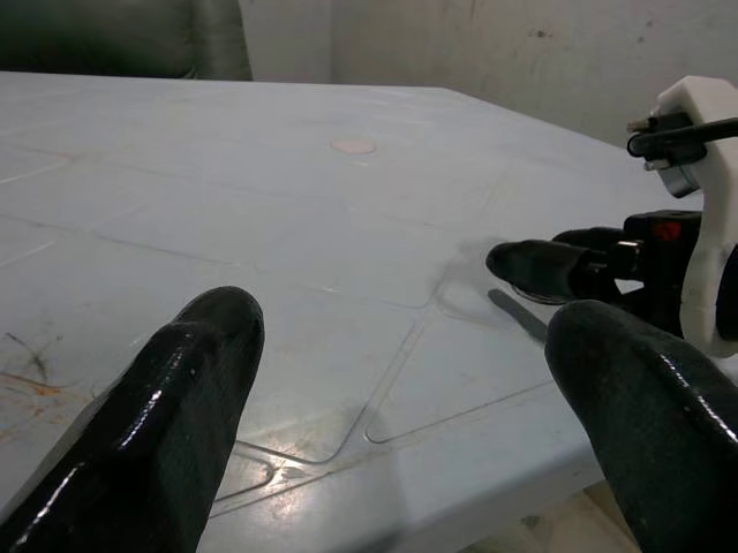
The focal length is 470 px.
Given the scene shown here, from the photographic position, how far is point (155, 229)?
0.311 m

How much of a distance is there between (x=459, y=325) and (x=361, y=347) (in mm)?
57

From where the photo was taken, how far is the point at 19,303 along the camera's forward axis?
22.9 cm

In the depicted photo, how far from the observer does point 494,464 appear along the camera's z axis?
17.6 centimetres

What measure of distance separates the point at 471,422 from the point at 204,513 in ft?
0.447

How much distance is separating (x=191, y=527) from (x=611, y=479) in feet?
0.229

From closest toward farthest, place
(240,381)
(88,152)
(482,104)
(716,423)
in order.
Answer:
(716,423) < (240,381) < (88,152) < (482,104)

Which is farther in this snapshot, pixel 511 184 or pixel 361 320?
pixel 511 184

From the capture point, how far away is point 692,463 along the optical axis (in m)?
0.063

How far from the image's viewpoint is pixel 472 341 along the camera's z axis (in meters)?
0.239

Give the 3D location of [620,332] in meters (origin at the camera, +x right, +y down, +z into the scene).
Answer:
(0.042, 0.010, 0.080)

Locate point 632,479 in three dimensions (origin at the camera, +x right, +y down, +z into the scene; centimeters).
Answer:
(4.1, 3.3, 7.5)

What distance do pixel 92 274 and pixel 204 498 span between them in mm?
226

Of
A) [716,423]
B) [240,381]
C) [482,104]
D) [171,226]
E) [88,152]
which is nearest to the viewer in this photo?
[716,423]

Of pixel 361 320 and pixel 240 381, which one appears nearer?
pixel 240 381

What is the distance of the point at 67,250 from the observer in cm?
27.7

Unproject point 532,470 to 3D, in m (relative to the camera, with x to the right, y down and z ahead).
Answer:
(0.061, 0.076, 0.181)

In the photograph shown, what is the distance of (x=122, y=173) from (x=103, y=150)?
0.071 m

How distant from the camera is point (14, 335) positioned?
20.9 centimetres

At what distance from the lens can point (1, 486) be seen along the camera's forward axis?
14.9cm

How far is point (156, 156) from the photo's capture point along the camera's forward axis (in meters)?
0.437

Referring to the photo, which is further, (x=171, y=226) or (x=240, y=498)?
(x=171, y=226)
